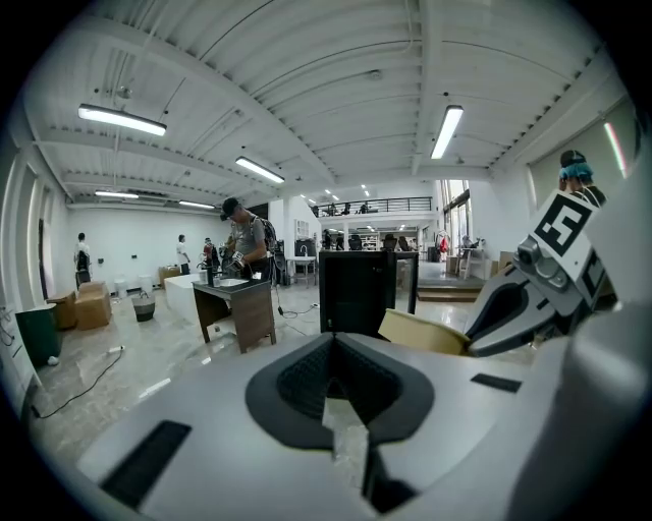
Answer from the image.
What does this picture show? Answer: A fisheye view from a gripper shows a large white room with several people, a person in a cap standing at a desk, cardboard boxes along the left side and a black-and-white square marker on a device at the right.
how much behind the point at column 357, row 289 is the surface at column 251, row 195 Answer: About 11.5 feet
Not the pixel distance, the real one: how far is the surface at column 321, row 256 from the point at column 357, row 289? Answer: About 1.2 feet
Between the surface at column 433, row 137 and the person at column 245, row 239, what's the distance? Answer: About 10.2 feet
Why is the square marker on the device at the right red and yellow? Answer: The square marker on that device is actually black and white, not red and yellow.
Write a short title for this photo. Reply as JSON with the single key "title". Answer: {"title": "Fisheye view of a bright, white-walled workspace"}
